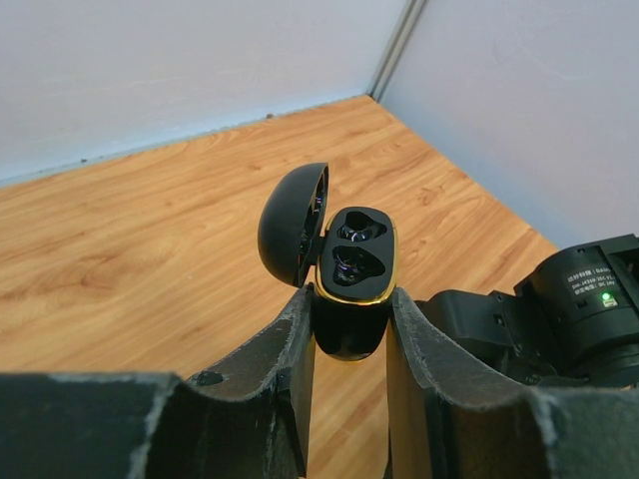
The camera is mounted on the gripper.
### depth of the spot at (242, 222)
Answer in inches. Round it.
23 inches

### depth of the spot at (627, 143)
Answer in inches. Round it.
27 inches

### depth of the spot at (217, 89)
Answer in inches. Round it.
26 inches

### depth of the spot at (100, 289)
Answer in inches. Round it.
18 inches

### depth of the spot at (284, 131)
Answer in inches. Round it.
29 inches

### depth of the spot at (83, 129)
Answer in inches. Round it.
21 inches

